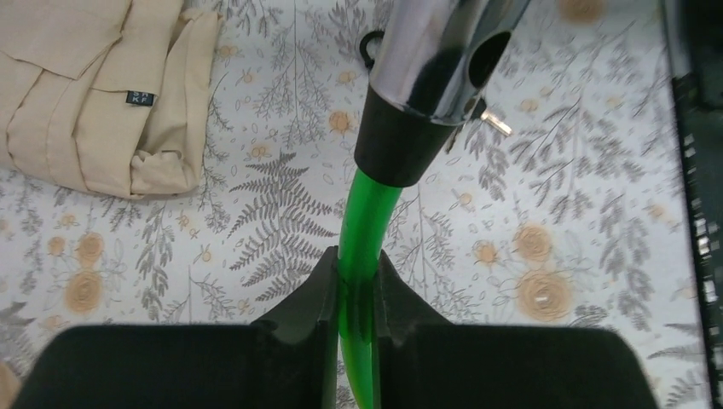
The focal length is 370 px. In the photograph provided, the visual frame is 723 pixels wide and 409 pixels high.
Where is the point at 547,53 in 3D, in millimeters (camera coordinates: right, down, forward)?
(164, -138, 324)

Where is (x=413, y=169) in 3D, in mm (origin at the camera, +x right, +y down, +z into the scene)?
(11, -8, 80)

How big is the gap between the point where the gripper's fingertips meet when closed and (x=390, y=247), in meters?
0.165

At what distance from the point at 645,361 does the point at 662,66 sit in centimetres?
24.1

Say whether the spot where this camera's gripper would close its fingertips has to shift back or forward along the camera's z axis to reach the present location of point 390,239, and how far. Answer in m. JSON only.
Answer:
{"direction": "forward", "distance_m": 0.164}

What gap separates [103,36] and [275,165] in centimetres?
19.6

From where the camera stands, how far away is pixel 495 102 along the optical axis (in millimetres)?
323

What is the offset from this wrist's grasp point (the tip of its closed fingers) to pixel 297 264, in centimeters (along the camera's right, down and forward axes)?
(-5.6, 3.0, 17.1)

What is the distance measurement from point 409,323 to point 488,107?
29.0 cm

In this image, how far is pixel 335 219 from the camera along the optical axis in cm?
32.3

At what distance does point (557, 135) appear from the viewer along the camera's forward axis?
310mm

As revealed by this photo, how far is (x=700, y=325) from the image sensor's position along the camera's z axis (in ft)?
0.884

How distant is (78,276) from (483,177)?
1.279ft

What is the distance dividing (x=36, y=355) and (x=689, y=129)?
60.7cm

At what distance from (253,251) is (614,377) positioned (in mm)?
321

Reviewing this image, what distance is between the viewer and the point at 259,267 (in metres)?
0.325

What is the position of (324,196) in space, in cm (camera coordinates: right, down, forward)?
(-3.5, -1.1, 32.9)

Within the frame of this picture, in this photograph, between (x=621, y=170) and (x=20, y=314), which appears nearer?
(x=621, y=170)

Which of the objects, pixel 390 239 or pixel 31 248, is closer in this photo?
pixel 390 239

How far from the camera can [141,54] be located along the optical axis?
0.335 m

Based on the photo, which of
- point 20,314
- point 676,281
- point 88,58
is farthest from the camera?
point 20,314

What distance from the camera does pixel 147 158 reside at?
304 mm

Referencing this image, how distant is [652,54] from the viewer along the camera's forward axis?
31.1 centimetres

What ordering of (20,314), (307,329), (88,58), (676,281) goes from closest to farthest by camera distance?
(307,329) < (676,281) < (88,58) < (20,314)

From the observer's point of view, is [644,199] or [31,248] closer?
[644,199]

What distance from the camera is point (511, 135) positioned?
0.315m

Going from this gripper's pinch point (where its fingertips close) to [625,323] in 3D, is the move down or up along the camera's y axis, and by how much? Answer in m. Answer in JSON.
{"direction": "down", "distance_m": 0.069}
